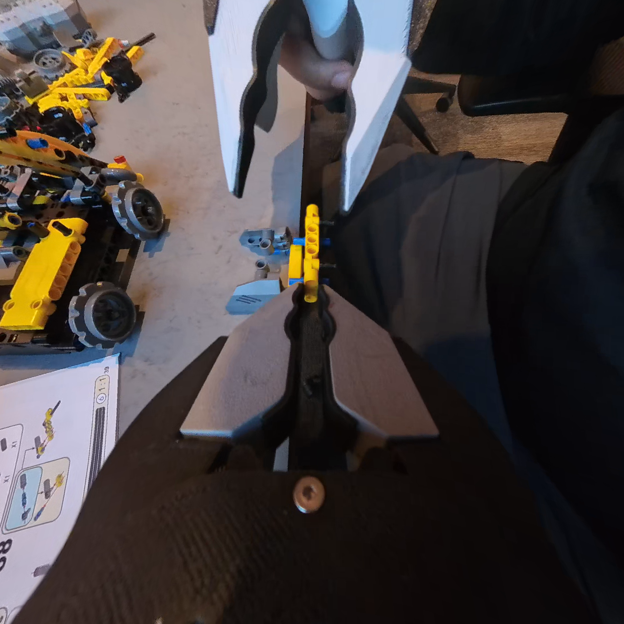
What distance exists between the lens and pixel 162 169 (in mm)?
234

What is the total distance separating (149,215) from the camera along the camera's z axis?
19.1 centimetres

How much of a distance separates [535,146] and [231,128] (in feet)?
4.67

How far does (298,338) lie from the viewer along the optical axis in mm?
159

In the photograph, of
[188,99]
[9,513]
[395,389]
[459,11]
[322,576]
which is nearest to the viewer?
[322,576]

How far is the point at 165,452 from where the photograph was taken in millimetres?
60

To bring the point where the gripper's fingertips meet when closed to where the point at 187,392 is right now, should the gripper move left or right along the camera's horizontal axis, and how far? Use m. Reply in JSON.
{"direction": "left", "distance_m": 0.035}

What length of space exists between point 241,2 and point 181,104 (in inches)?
8.15

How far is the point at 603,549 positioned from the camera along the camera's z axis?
0.18 m

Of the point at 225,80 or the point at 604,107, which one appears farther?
the point at 604,107

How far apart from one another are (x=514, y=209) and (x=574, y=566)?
29.1 cm

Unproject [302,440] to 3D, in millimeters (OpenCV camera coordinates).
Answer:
(-5, 70, 142)

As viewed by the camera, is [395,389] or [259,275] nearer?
[395,389]

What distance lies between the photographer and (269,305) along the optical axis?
0.371ft

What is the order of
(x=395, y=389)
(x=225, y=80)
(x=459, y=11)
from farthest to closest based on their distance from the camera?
(x=459, y=11)
(x=225, y=80)
(x=395, y=389)

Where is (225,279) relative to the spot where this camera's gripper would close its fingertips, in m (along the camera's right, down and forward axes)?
(-0.060, -0.008, 0.031)

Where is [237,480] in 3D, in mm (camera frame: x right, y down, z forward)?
(-15, 33, 52)

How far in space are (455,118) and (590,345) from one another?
4.626 ft

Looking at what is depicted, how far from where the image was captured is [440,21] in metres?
0.21

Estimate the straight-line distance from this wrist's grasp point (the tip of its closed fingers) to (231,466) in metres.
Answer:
0.11

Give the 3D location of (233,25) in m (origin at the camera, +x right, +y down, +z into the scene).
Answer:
(-0.034, -0.124, 0.113)

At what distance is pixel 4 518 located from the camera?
0.14 meters

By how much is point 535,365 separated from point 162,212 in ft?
0.98

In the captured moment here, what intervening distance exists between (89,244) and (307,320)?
15.7cm

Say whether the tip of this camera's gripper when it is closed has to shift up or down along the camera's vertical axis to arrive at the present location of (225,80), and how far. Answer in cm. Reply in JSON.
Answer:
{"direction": "up", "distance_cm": 8.9}

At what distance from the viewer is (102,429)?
0.15 m
